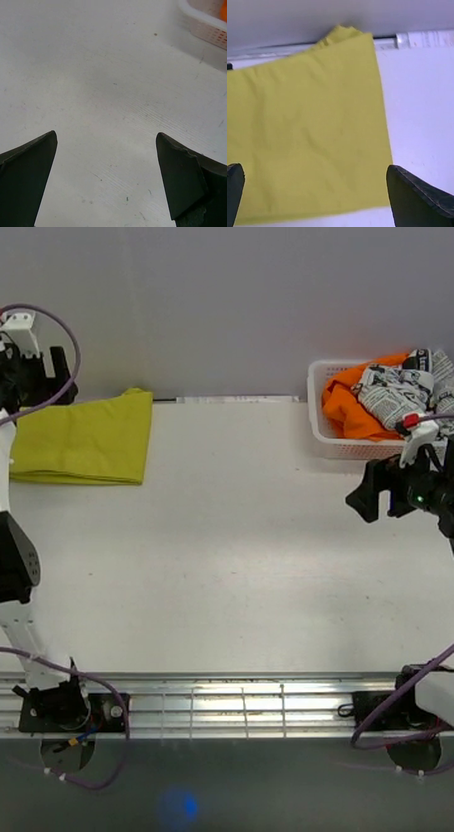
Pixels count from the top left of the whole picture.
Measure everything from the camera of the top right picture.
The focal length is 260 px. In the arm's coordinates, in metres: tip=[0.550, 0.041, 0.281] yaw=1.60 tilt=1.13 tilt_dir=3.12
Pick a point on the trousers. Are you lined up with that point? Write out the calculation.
Trousers: pixel (261, 139)
Where the gripper would land, going straight down: (302, 193)
Offset right in the image ≈ -0.064 m
Offset up in the image ≈ 0.080 m
Image right, in the arm's axes = (cos(yaw), sin(yaw)) = (cos(1.60), sin(1.60)) = (-0.029, 1.000)
Image up, in the arm's axes = (-sin(yaw), cos(yaw)) = (-1.000, -0.029)
Move = offset right · image right + offset up · image up = -0.064 · (-0.029, 1.000) + 0.080 · (-1.000, -0.029) = (-0.078, -0.066) m
Target = tip + move = (0.550, 0.041) + (-0.078, -0.066) = (0.472, -0.025) m
Distance to move = √((-0.078)² + (-0.066)²) = 0.102 m
Lined up (within 0.02 m)? 0.102 ≥ 0.02, so no
